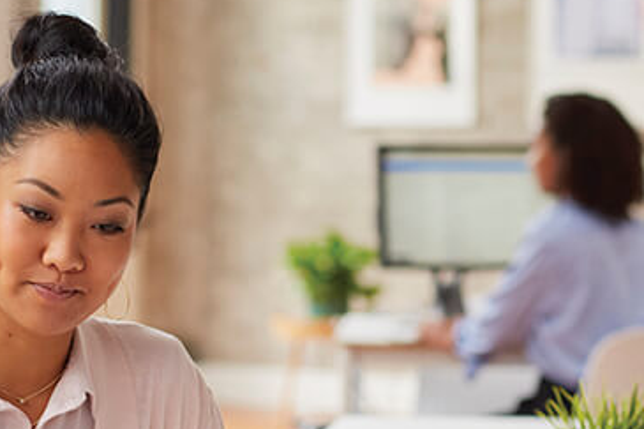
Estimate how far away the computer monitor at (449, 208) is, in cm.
766.0
